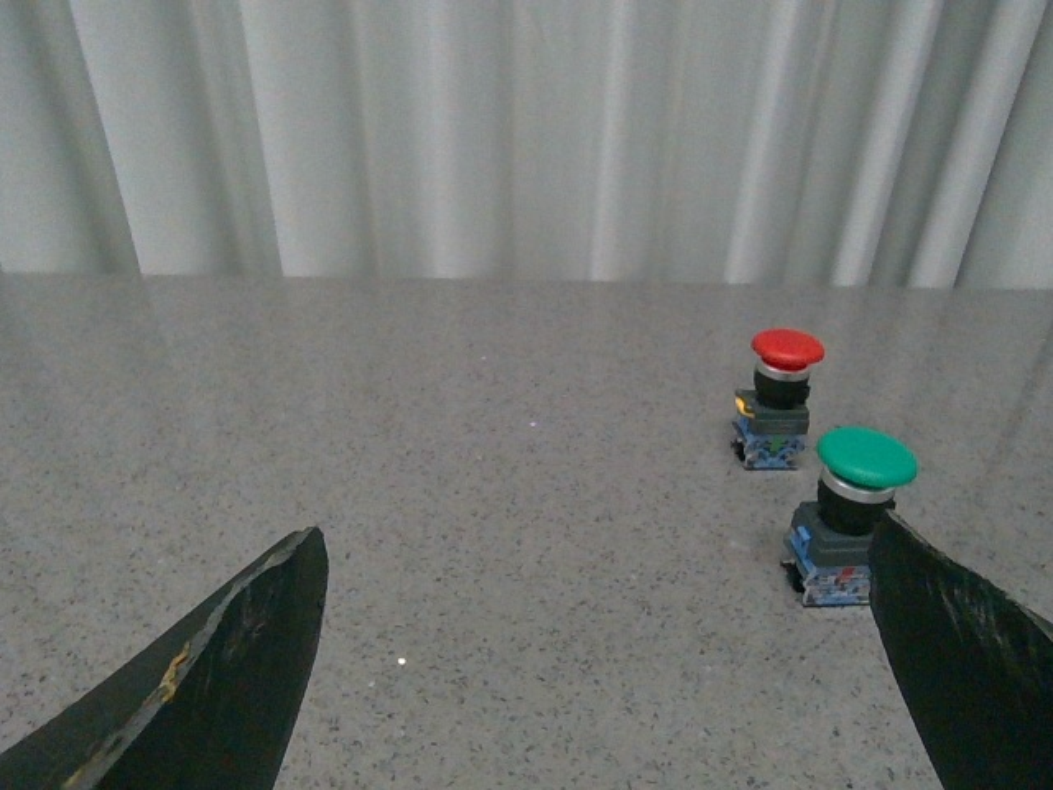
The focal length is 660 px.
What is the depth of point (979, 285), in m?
0.685
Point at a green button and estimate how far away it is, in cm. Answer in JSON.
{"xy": [864, 456], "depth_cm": 27.2}
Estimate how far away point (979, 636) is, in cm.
7.7
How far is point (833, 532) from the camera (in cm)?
28.4
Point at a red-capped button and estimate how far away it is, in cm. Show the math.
Position in the image: (787, 349)
Edge pixels: (754, 349), (823, 349)
Size in the image = 823 - 754 = 69 px
Real size ~ 3.6 cm
Distance = focal length * real size / size in the image = 660 * 3.6 / 69 = 34.4 cm
